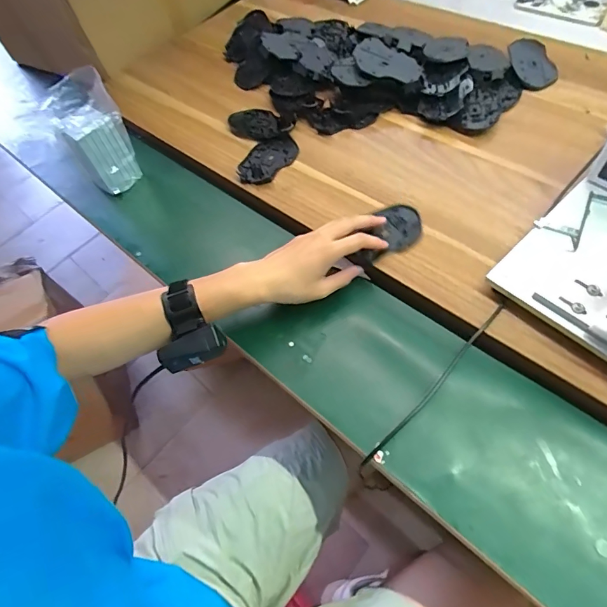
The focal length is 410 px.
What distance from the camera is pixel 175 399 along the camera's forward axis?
1.216m

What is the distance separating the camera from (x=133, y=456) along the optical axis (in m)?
1.195

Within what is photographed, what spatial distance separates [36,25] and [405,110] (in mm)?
736

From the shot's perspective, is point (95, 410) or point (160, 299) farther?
point (95, 410)

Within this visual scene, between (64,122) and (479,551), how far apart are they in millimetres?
712

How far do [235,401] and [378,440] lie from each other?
84.7cm

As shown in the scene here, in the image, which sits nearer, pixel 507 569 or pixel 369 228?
pixel 507 569

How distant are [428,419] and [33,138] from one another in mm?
847

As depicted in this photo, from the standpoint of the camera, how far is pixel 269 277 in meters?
0.465

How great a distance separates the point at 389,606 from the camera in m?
0.494

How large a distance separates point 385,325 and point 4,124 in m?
0.851

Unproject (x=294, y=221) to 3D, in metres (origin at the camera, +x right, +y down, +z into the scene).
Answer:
(-0.012, -0.117, 0.588)

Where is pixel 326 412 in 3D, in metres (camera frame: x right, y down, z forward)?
(0.025, 0.120, 0.456)

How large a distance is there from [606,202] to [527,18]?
587 mm

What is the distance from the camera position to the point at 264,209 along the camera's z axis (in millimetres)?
603

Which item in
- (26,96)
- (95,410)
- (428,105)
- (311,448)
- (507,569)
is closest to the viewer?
(507,569)

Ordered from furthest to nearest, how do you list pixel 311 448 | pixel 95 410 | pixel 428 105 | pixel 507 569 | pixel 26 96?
pixel 95 410
pixel 26 96
pixel 428 105
pixel 311 448
pixel 507 569

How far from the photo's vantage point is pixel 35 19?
788mm

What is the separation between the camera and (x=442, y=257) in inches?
20.08

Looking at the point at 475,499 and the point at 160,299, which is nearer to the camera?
the point at 475,499

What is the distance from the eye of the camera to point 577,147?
59.8cm

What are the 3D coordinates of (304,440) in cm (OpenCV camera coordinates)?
(0.2, 19.6, 59.2)

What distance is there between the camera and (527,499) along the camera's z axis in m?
0.389
